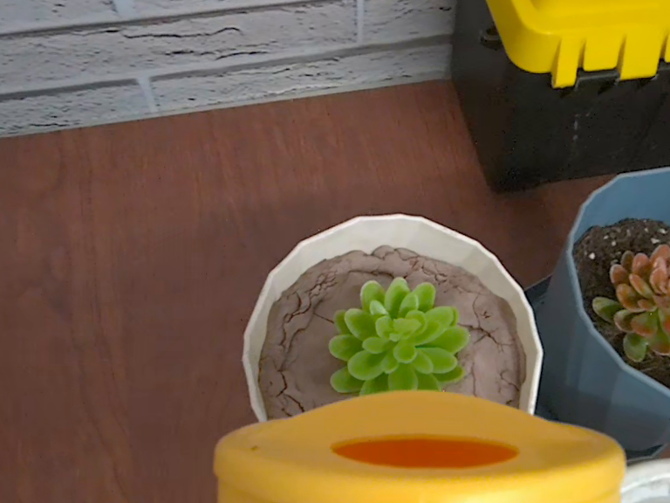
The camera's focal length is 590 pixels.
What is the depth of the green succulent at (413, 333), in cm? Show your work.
True size ~ 6.6 cm
Endpoints: (334, 338), (468, 331)
Size in the image = sqrt((468 - 334)**2 + (338 - 331)**2) = 134 px
Depth = focal length * true size / size in the image = 590 * 6.6 / 134 = 29.1 cm
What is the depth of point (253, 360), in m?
0.28
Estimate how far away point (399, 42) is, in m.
0.54
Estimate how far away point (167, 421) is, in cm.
38.3
